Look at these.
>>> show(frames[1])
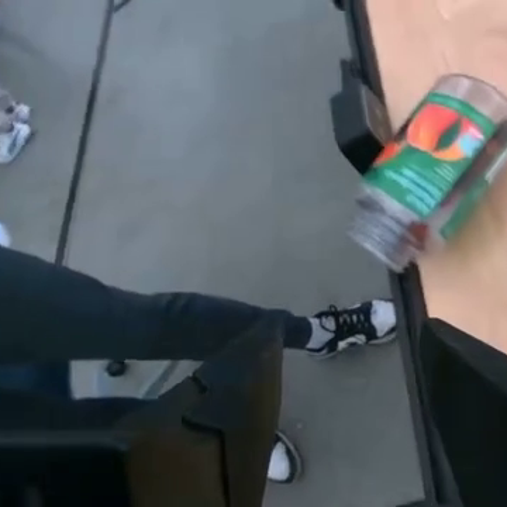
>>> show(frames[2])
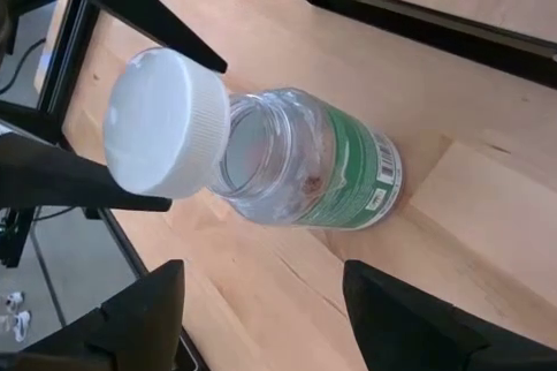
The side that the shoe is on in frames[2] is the left.
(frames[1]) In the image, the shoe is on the right.
